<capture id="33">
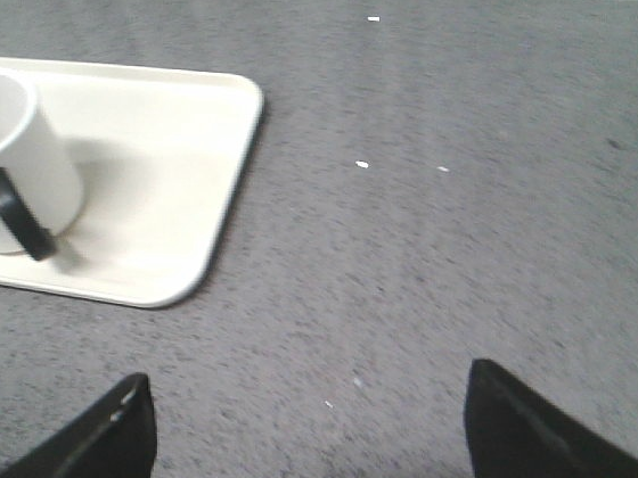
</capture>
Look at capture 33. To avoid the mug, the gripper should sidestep right.
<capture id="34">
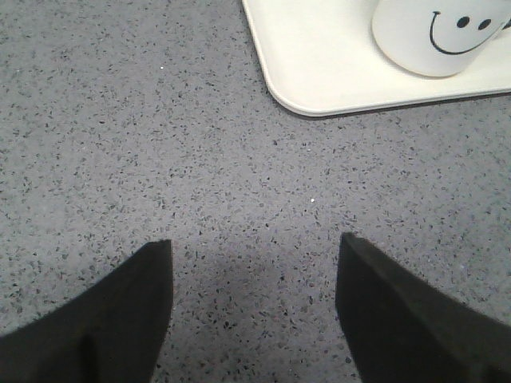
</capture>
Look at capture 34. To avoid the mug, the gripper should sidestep left.
